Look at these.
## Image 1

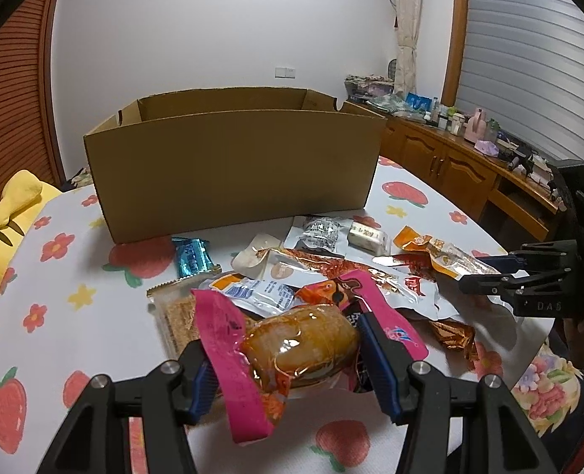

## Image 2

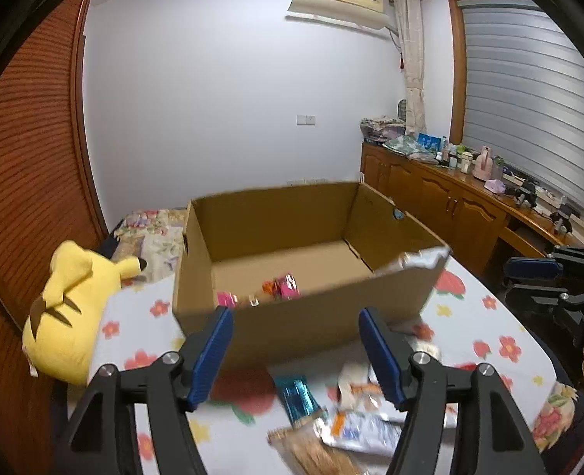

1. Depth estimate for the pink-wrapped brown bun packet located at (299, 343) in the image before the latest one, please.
The depth is 3.6 inches.
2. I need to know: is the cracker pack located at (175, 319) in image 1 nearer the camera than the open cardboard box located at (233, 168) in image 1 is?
Yes.
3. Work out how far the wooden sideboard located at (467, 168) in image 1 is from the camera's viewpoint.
It's about 43.6 inches away.
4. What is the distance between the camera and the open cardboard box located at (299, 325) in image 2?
That's 8.5 inches.
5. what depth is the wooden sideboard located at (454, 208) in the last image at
The depth is 49.4 inches.
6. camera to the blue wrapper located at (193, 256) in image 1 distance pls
It's 8.2 inches away.
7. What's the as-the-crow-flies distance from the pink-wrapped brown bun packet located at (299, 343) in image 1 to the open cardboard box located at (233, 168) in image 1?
Best guess: 7.3 inches.
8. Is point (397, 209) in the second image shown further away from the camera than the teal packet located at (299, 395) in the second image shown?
Yes.
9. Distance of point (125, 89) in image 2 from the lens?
I'd estimate 50.8 inches.
